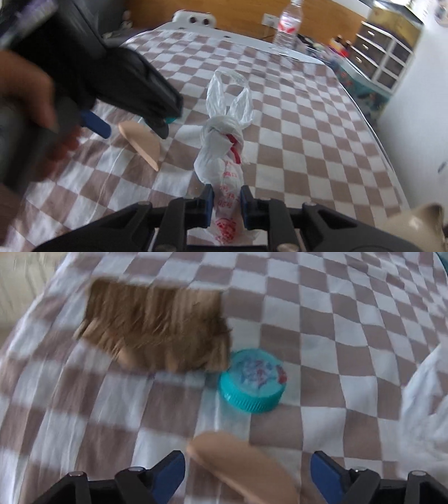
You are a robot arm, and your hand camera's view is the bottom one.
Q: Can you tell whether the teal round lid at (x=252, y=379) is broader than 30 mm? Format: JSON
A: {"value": true}
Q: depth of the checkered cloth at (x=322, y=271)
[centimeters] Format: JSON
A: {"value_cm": 31.4}
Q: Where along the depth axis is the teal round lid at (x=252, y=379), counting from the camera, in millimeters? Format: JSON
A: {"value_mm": 191}
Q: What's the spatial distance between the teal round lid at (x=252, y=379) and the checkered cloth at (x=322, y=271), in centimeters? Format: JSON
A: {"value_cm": 21.0}
